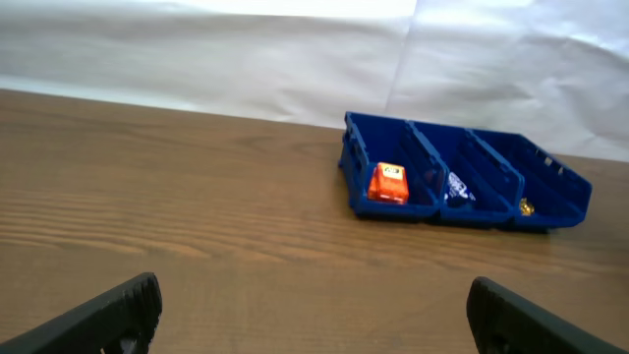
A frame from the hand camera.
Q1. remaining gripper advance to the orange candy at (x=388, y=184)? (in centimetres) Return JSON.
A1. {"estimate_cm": 28.0}

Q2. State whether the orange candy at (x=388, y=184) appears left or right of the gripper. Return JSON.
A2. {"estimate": "right"}

